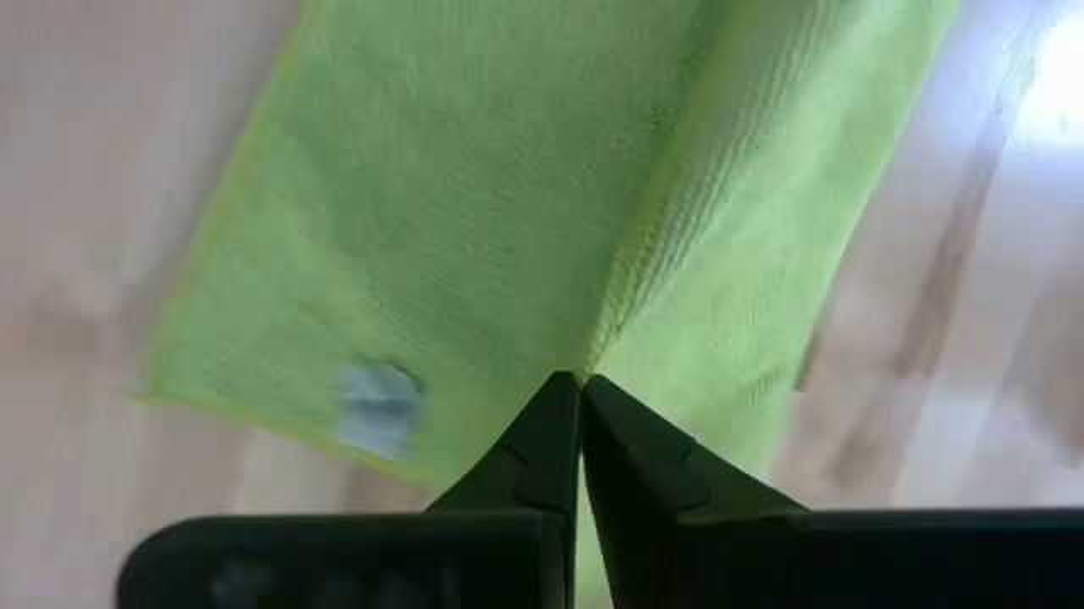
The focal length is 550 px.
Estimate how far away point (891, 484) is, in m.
0.217
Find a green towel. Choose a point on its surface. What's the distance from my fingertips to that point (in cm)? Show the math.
Where the fingertips would meet: at (593, 398), depth ≈ 10.9 cm
Green towel: at (547, 185), depth ≈ 15.9 cm
Ahead = object depth - fingertip depth = 15.9 - 10.9 = 5.0 cm
Right of the fingertips ≈ -0.8 cm
Down from the fingertips ≈ -5.3 cm
Straight-line distance = √(ahead² + right² + down²) = √(5.0² + (-0.8)² + (-5.3)²) = 7.3 cm
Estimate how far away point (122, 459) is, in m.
0.154
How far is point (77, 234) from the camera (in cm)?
14.3
